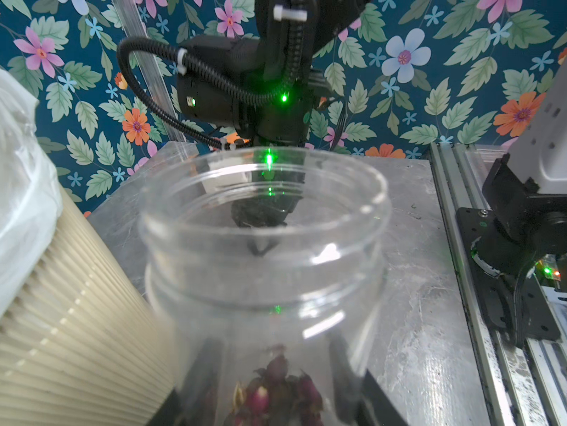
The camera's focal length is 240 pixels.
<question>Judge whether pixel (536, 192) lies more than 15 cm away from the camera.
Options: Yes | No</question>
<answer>Yes</answer>
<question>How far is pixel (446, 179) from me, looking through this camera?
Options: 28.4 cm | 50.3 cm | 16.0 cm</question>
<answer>50.3 cm</answer>
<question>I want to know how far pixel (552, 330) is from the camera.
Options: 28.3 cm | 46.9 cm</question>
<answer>28.3 cm</answer>
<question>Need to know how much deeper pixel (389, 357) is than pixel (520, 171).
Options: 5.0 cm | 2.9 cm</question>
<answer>5.0 cm</answer>
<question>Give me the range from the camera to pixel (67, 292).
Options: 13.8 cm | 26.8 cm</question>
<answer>13.8 cm</answer>
